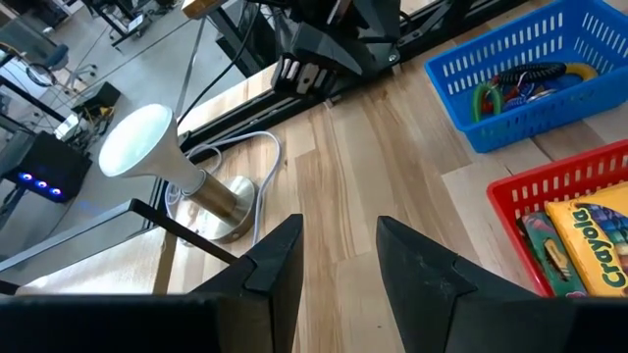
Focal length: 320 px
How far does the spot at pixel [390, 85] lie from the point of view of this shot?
approx. 43.3 centimetres
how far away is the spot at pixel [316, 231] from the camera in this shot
approx. 35.9 centimetres
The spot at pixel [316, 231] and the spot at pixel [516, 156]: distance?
approx. 21.4 centimetres
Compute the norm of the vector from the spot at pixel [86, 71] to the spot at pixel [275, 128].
approx. 530.6 centimetres
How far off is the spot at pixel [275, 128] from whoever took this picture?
approx. 50.6 centimetres
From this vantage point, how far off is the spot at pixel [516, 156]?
approx. 29.6 centimetres
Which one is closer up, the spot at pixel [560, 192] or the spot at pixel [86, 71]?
the spot at pixel [560, 192]
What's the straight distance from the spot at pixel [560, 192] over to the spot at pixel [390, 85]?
approx. 25.4 centimetres
